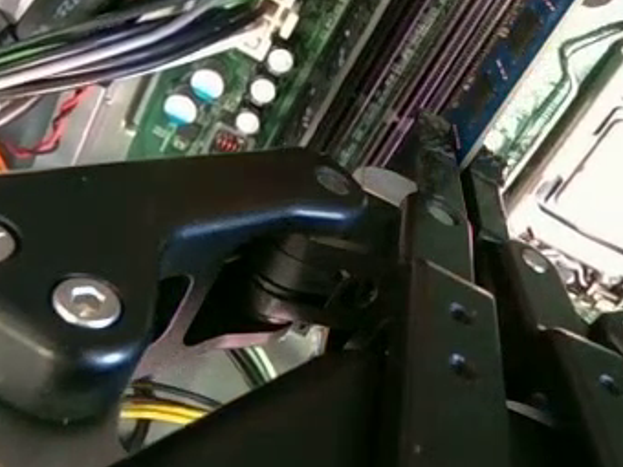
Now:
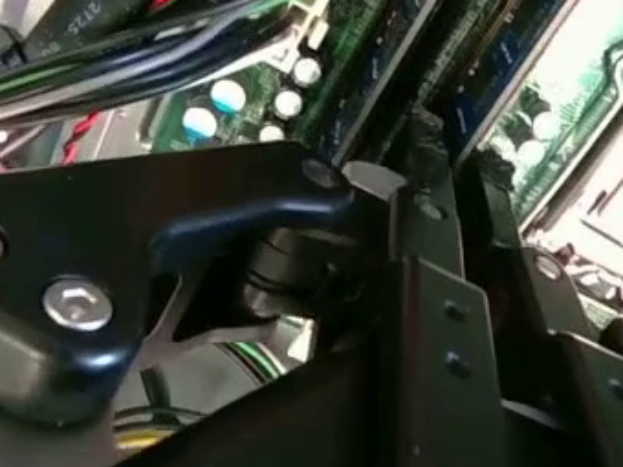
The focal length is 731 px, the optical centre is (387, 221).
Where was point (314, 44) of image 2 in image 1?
[285, 35]
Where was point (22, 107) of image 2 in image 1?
[15, 79]
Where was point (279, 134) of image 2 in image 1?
[255, 121]
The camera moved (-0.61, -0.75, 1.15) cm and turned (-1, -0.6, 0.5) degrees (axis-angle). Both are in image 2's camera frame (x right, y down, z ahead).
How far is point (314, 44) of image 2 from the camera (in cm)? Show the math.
Same point in image 1: (285, 35)
Lens distortion: small
Without the rotation = (285, 35) rotated by (1, 0.6, -0.5) degrees = (291, 22)
Disparity in x = 291 - 314 = -23 px
Pixels from centre = 291 - 387 = -96 px
Depth = (focal length * move right - pixels from centre * move ahead) / disparity = (731 * (-0.61) - (-96) * 1.15) / (-23) = (-445.91 - (-110.4)) / (-23) = -335.51 / (-23) = 14.6 cm
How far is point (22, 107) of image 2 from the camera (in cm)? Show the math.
Same point in image 1: (15, 79)
Lens distortion: small
Without the rotation = (15, 79) rotated by (1, 0.6, -0.5) degrees = (22, 70)
Disparity in y = 70 - 107 = -37 px
Pixels from centre = 70 - 221 = -151 px
Depth = (focal length * move down - pixels from centre * move ahead) / disparity = (731 * (-0.75) - (-151) * 1.15) / (-37) = (-548.25 - (-173.65)) / (-37) = -374.6 / (-37) = 10.1 cm
